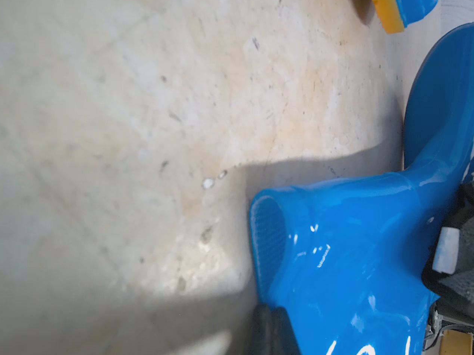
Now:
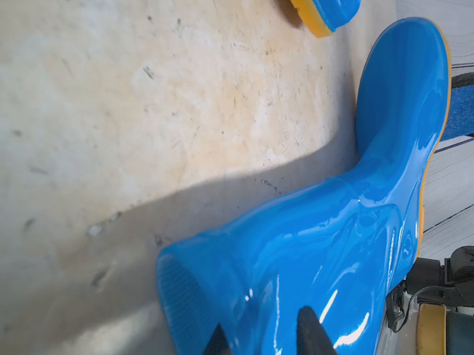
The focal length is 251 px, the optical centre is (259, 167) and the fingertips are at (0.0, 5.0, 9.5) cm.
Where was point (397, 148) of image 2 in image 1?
[456, 150]
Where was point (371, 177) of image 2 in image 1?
[432, 178]
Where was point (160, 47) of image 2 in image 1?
[265, 21]
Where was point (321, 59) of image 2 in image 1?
[380, 59]
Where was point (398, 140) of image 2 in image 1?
[457, 142]
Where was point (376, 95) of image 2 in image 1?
[432, 98]
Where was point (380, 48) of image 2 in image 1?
[439, 52]
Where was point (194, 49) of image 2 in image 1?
[289, 28]
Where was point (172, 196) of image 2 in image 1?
[263, 165]
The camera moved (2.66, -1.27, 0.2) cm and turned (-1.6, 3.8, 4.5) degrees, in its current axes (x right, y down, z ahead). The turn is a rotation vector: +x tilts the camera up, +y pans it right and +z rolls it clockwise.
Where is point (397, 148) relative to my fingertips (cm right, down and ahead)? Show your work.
Same point in image 1: (456, 150)
Lens distortion: small
With the camera's turn undone = (456, 150) rotated by (1.6, -3.8, -4.5) degrees = (429, 130)
Parallax in x = 429 − 397 = 32 px
Pixels from centre = 429 − 259 = 170 px
Depth = (focal length × move right − pixels from centre × move ahead) / parallax = (251 × 2.66 − 170 × 0.2) / 32 = (667.66 − 34) / 32 = 633.66 / 32 = 19.8 cm
Right of the camera = (x − centre x) × depth / focal length = (397 − 259) × 19.8 / 251 = 10.9 cm
Down from the camera = (y − centre y) × depth / focal length = (148 − 167) × 19.8 / 251 = -1.5 cm
Offset = (right, down, depth) − fingertips = (10.9, -1.5, 19.8) − (0.0, 5.0, 9.5) = (10.9, -6.5, 10.3) cm
Between the fingers? no
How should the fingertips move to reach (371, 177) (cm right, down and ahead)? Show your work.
Same point in image 1: (432, 178)
Lens distortion: small
With the camera's turn undone = (432, 178) rotated by (1.6, -3.8, -4.5) degrees = (409, 158)
Parallax in x = 409 − 371 = 38 px
Pixels from centre = 409 − 259 = 150 px
Depth = (focal length × move right − pixels from centre × move ahead) / parallax = (251 × 2.66 − 150 × 0.2) / 38 = (667.66 − 30) / 38 = 637.66 / 38 = 16.8 cm
Right of the camera = (x − centre x) × depth / focal length = (371 − 259) × 16.8 / 251 = 7.5 cm
Down from the camera = (y − centre y) × depth / focal length = (177 − 167) × 16.8 / 251 = 0.7 cm
Offset = (right, down, depth) − fingertips = (7.5, 0.7, 16.8) − (0.0, 5.0, 9.5) = (7.5, -4.3, 7.3) cm
Between the fingers? no
